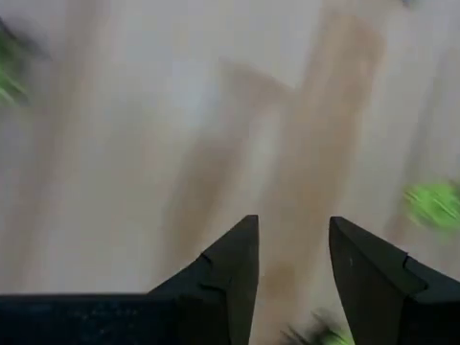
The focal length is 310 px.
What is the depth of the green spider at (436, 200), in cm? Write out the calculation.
Real span ≈ 3.3 cm
Endpoints: (430, 227), (442, 180)
Span in pixels = sqrt((442 - 430)^2 + (227 - 180)^2) = 49 px
Depth = focal length * real span / span in pixels = 310 * 3.3 / 49 = 20.9 cm
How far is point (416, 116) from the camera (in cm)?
19.1
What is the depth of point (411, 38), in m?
0.182
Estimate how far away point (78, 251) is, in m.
0.133
